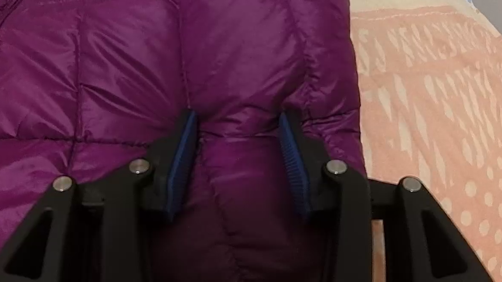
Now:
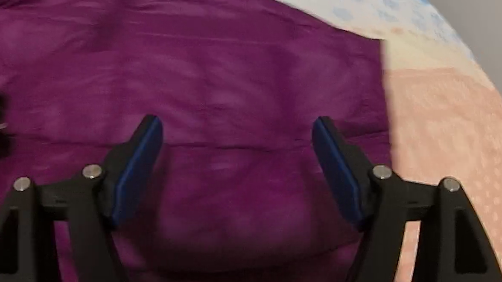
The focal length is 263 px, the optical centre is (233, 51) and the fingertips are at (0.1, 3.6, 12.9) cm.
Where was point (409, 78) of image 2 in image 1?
[393, 20]
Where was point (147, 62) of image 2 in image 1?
[28, 35]
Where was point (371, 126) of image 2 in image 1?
[322, 89]
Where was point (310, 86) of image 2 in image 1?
[219, 37]
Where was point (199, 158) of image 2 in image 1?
[65, 154]
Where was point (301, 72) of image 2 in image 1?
[209, 22]
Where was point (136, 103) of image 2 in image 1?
[4, 86]
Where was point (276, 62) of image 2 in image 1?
[173, 12]
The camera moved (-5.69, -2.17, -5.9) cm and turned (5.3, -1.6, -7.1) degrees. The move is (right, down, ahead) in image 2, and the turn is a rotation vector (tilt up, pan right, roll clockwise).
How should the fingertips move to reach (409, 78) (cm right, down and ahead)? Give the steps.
Same point in image 1: (393, 20)
Lens distortion: too large to triangulate
Depth ≈ 24.1 cm
Right of the camera ≈ 19.4 cm
Down from the camera ≈ 3.0 cm
From the fingertips = (right, down, depth) − fingertips = (19.4, 3.0, 24.1) − (0.1, 3.6, 12.9) = (19.3, -0.6, 11.2) cm
Is that point where the fingertips would close? no
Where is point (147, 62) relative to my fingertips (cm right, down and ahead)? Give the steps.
Same point in image 1: (28, 35)
Lens distortion: too large to triangulate
Depth ≈ 18.9 cm
Right of the camera ≈ -6.4 cm
Down from the camera ≈ 0.8 cm
From the fingertips = (right, down, depth) − fingertips = (-6.4, 0.8, 18.9) − (0.1, 3.6, 12.9) = (-6.5, -2.8, 6.0) cm
Is that point where the fingertips would close? no
